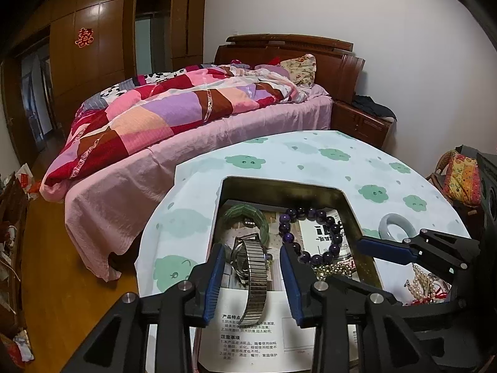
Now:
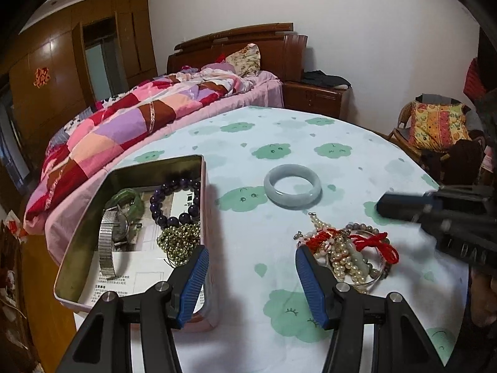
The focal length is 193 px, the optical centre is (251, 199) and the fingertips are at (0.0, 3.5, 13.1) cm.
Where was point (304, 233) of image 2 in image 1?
[410, 281]
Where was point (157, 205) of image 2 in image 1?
[291, 235]
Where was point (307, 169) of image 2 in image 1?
[406, 220]
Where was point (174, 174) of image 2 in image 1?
[297, 198]
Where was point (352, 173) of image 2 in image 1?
[429, 228]
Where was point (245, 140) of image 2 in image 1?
[347, 173]
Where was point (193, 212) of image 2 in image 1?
[335, 251]
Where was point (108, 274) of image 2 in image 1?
[250, 320]
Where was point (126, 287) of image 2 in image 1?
[272, 336]
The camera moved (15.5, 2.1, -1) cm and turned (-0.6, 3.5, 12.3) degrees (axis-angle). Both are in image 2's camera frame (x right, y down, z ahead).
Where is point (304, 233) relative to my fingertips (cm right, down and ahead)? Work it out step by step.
Match in image 1: (410, 281)
Lens distortion: too large to triangulate
Depth: about 19.2 cm
Right of the camera: about 5.5 cm
Down from the camera: about 3.4 cm
Offset = (right, down, depth) - fingertips = (5.5, 3.4, 19.2) - (0.0, 3.5, 13.1) = (5.5, -0.1, 6.1) cm
Would closing now pinch that exact spot? no
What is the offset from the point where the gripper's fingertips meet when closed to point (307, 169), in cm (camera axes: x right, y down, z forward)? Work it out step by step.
Match in image 1: (406, 220)
Lens distortion: too large to triangulate
Depth: about 25.0 cm
Right of the camera: about 7.6 cm
Down from the camera: about -4.1 cm
Offset = (right, down, depth) - fingertips = (7.6, -4.1, 25.0) - (0.0, 3.5, 13.1) = (7.6, -7.6, 11.9) cm
Would closing now pinch that exact spot? no
